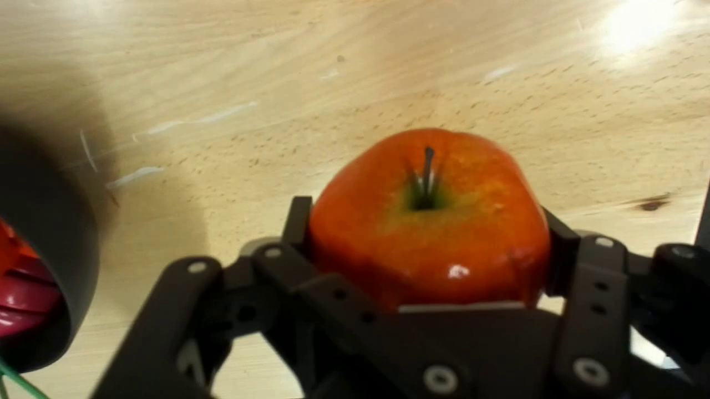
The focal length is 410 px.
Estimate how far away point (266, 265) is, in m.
0.10
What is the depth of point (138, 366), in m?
0.07
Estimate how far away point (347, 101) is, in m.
0.22
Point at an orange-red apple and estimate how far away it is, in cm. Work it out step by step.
Location: (426, 221)
Edge pixels: (309, 219), (544, 215)
Size in pixels = sqrt((544 - 309)**2 + (219 - 215)**2) = 235 px
True size ~ 7.3 cm
Depth = focal length * true size / size in pixels = 410 * 7.3 / 235 = 12.7 cm
